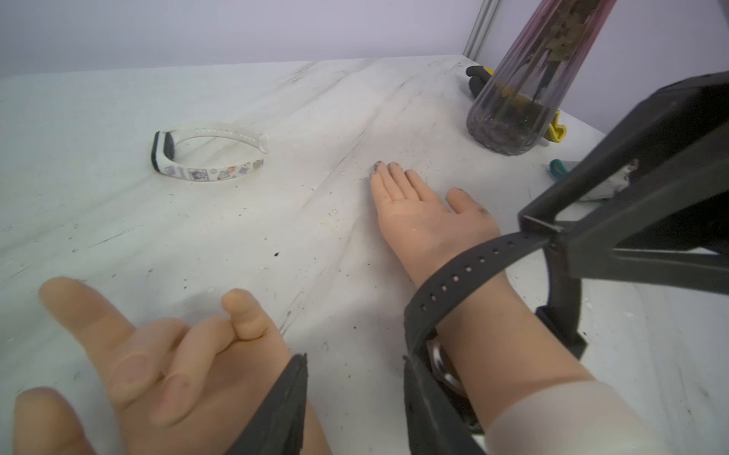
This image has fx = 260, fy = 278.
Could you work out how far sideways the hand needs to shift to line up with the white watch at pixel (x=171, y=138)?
18 cm to the left
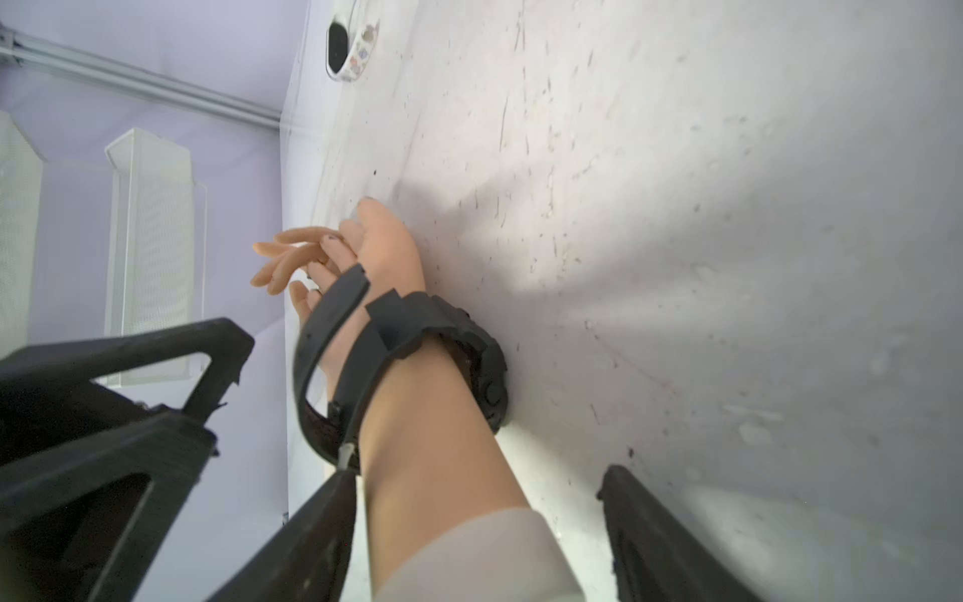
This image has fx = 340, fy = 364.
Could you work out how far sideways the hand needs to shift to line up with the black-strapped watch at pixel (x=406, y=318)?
3 cm to the left
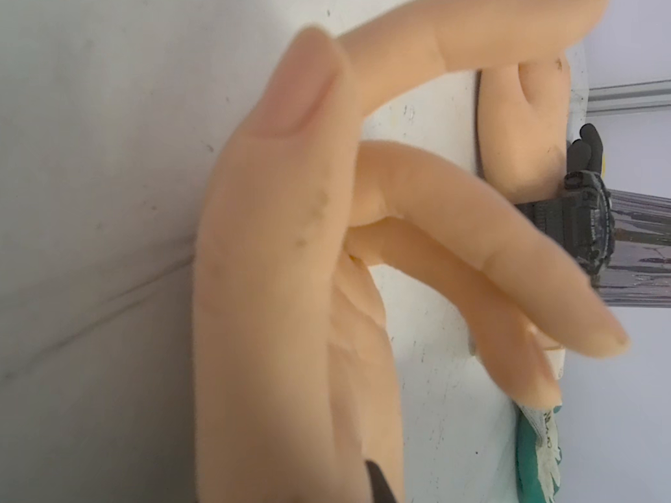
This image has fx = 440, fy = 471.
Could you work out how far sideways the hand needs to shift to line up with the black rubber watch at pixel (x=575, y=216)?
14 cm to the right
